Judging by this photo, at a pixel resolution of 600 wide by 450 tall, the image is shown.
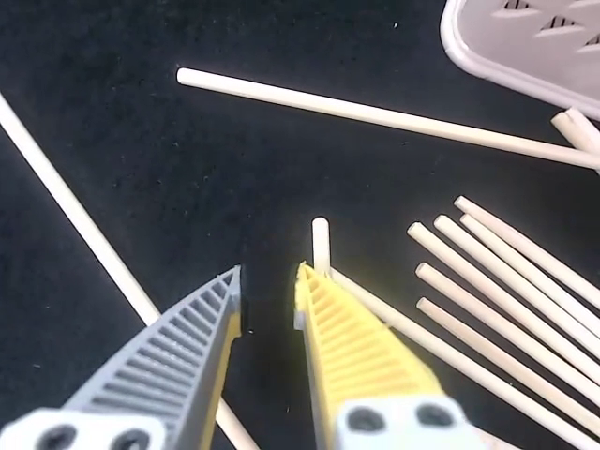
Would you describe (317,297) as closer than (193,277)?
Yes

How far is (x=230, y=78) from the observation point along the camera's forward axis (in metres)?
0.16

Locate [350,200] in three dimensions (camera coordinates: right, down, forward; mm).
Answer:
(23, -7, 160)

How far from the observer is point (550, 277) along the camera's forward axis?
6.29 inches

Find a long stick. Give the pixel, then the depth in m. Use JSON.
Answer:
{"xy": [75, 225], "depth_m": 0.153}

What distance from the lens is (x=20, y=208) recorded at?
0.493ft

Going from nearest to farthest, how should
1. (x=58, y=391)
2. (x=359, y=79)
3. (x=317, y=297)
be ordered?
(x=317, y=297)
(x=58, y=391)
(x=359, y=79)

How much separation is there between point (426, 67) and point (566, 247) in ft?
0.29

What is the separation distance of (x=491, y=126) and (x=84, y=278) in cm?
16.2

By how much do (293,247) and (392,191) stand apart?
4.3 centimetres

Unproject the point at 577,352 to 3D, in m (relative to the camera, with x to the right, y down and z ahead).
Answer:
(0.104, 0.048, 0.154)

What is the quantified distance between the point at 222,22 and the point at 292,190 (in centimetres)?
7.1

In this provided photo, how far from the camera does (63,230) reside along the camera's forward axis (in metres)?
0.15

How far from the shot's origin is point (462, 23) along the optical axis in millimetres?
157

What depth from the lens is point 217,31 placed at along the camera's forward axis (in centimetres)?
16.5

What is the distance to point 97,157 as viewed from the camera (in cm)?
15.7

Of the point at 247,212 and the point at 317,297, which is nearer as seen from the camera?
the point at 317,297

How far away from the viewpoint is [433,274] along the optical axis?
6.17 inches
